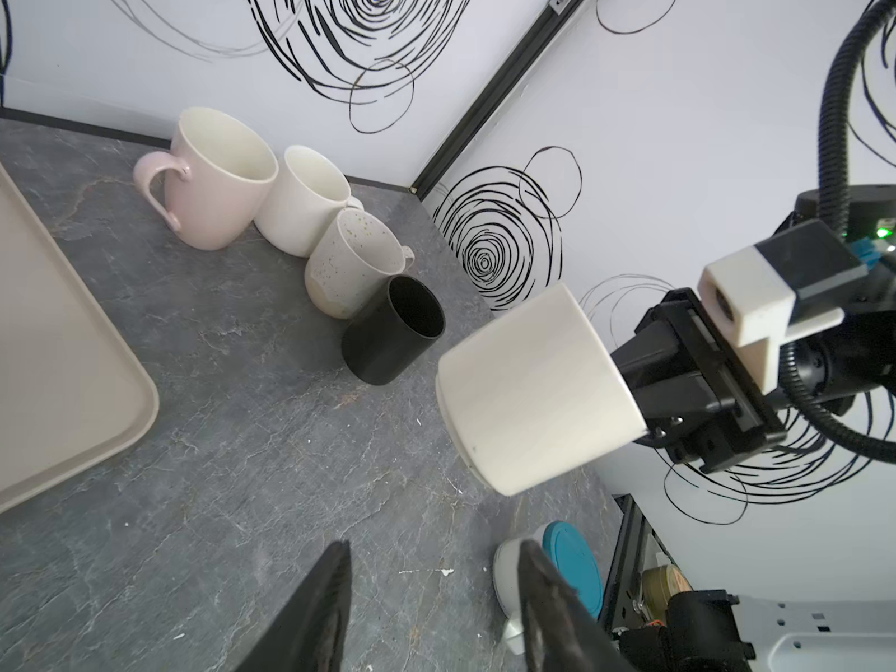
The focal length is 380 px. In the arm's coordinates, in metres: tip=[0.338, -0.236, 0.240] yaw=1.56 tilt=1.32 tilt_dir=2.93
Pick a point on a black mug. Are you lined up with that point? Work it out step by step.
Black mug: pixel (396, 332)
Where the gripper would land if it went straight down: (185, 666)
Offset right in the picture ~ 0.071 m
Offset up in the picture ~ 0.245 m
Picture right, in the arm's axes = (cos(yaw), sin(yaw)) = (cos(1.56), sin(1.56)) = (0.011, 1.000)
Picture up, in the arm's axes = (-sin(yaw), cos(yaw)) = (-1.000, 0.011)
Move = offset right * picture right + offset up * picture up = 0.071 * (0.011, 1.000) + 0.245 * (-1.000, 0.011) = (-0.244, 0.074) m
Target = tip + move = (0.338, -0.236) + (-0.244, 0.074) = (0.094, -0.162) m
Length of the move = sqrt((-0.244)**2 + 0.074**2) = 0.255 m
Lined up (within 0.02 m)? 0.255 >= 0.02, so no
